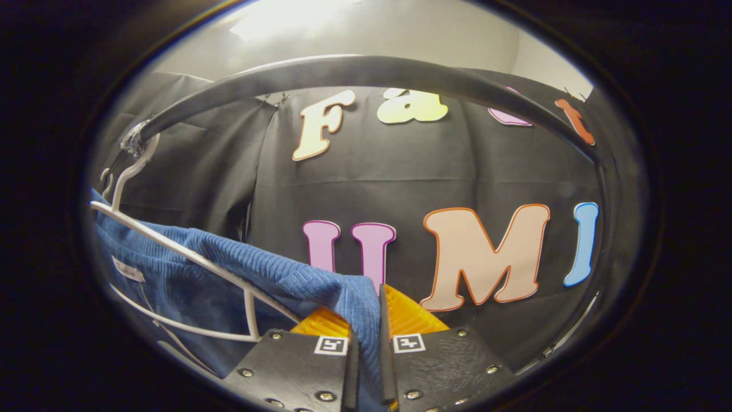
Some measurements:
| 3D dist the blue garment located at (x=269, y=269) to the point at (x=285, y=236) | 53.9 cm |
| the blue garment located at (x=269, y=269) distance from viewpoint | 10.2 cm |
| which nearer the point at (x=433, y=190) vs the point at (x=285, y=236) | the point at (x=433, y=190) |
